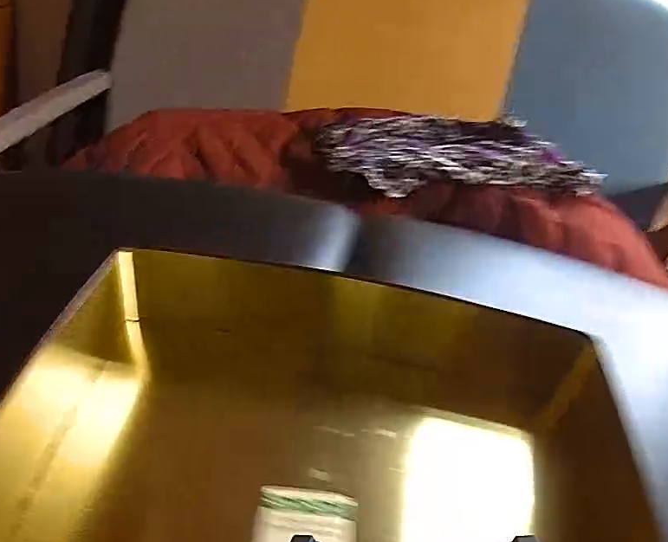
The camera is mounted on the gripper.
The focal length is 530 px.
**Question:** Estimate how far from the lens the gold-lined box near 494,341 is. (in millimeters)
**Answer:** About 285 millimetres.

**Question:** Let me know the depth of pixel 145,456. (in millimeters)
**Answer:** About 230 millimetres.

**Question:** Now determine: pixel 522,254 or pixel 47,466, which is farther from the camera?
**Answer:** Pixel 522,254.

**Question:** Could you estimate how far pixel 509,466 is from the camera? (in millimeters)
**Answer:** About 249 millimetres.

